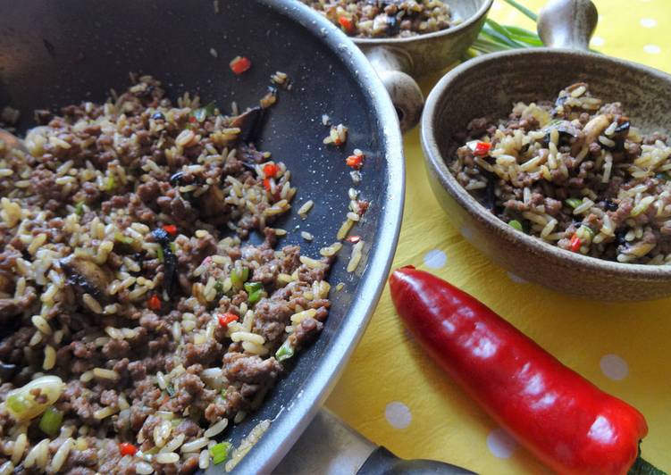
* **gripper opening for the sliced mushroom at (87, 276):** 1 cm
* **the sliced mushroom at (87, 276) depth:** 29 cm
